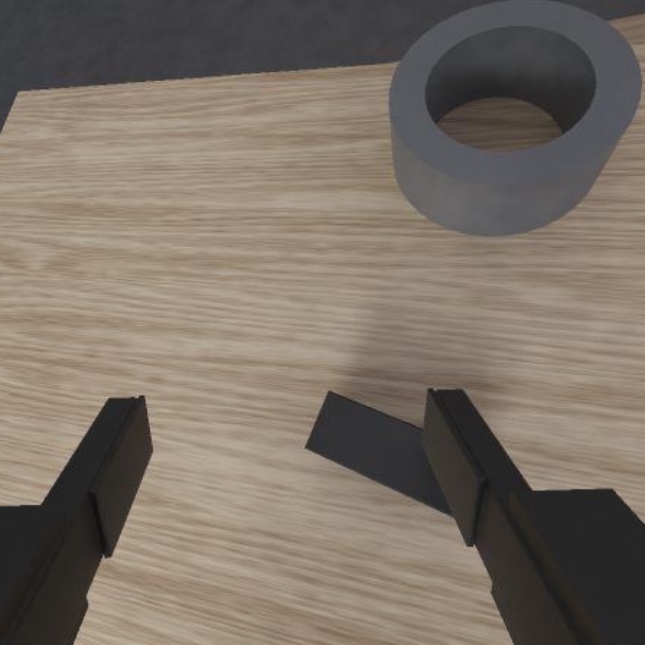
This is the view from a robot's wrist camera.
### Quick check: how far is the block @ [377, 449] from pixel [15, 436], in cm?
Roughly 22.2 cm

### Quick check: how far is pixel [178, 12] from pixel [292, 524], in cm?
Roughly 155.4 cm

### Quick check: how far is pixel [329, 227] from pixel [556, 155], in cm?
Roughly 12.0 cm

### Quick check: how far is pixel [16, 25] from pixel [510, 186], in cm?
Roughly 192.5 cm

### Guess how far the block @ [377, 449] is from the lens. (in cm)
Roughly 20.1 cm

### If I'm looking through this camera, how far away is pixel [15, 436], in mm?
Roughly 272 mm

